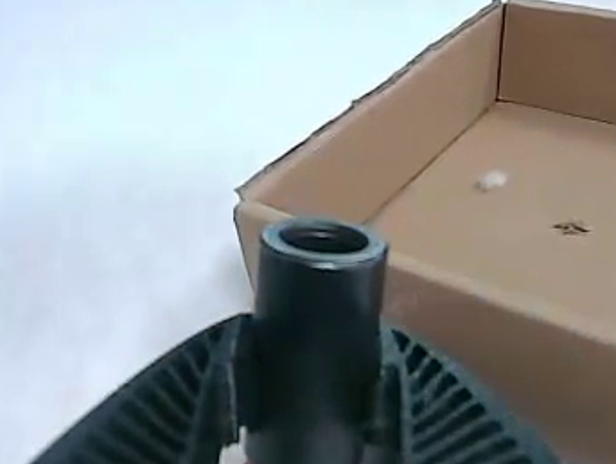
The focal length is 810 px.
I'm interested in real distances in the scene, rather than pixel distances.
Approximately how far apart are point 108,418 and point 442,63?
0.673 feet

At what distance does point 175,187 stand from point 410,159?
0.299ft

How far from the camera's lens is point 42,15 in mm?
480

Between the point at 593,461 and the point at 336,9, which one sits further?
the point at 336,9

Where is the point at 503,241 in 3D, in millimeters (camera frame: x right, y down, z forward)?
(61, 3, 252)

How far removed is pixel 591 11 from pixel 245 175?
13.9 cm

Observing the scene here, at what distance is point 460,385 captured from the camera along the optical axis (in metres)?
0.110

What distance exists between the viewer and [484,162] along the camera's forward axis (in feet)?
0.943

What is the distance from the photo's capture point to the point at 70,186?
0.317 meters

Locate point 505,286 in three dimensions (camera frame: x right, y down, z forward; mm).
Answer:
(58, 16, 236)

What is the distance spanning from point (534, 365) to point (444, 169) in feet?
0.392

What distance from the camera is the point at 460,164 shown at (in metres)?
0.289

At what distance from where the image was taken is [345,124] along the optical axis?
24.4cm

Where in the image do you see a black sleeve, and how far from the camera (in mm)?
(324, 319), 115 mm

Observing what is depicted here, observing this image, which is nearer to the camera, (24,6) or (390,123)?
(390,123)

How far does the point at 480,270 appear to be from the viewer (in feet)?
0.794

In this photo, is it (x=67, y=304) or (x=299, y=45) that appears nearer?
(x=67, y=304)

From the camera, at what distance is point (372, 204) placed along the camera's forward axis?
0.267 meters
